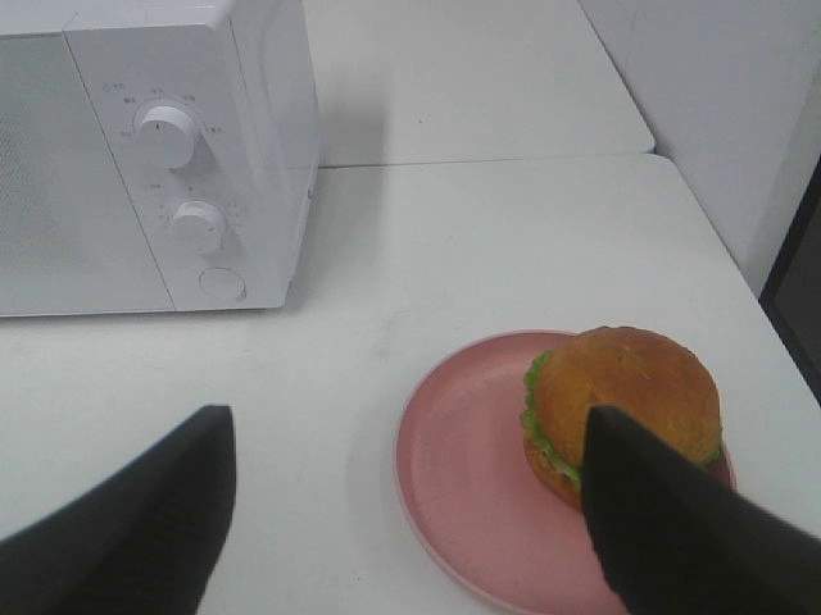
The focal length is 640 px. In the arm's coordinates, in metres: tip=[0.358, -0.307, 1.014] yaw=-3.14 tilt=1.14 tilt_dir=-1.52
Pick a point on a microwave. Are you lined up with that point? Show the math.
Microwave: at (155, 142)
Where the gripper would land if it went straight down: below the image
Error right in the image ≈ -0.174 m
Error up in the image ≈ 0.298 m
Image right, in the arm's axes = (cos(yaw), sin(yaw)) = (cos(-3.14), sin(-3.14)) = (-1.000, -0.002)
Image up, in the arm's axes = (-sin(yaw), cos(yaw)) = (0.002, -1.000)
Move = error right * image right + error up * image up = -0.174 * (-1.000, -0.002) + 0.298 * (0.002, -1.000) = (0.175, -0.298) m
New position = tip + move = (0.358, -0.307) + (0.175, -0.298) = (0.533, -0.605) m
Length of the move = sqrt(0.175^2 + (-0.298)^2) = 0.346 m
Lined up (within 0.02 m)? 0.346 >= 0.02, so no
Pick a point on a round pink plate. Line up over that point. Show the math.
Round pink plate: at (457, 474)
Where the gripper would land if it went straight down: below the image
Error right in the image ≈ 0.007 m
Error up in the image ≈ 0.144 m
Image right, in the arm's axes = (cos(yaw), sin(yaw)) = (cos(-3.14), sin(-3.14)) = (-1.000, -0.002)
Image up, in the arm's axes = (-sin(yaw), cos(yaw)) = (0.002, -1.000)
Move = error right * image right + error up * image up = 0.007 * (-1.000, -0.002) + 0.144 * (0.002, -1.000) = (-0.007, -0.144) m
New position = tip + move = (0.358, -0.307) + (-0.007, -0.144) = (0.351, -0.451) m
Length of the move = sqrt((-0.007)^2 + (-0.144)^2) = 0.144 m
Lined up to begin with (within 0.02 m)? 0.144 >= 0.02, so no
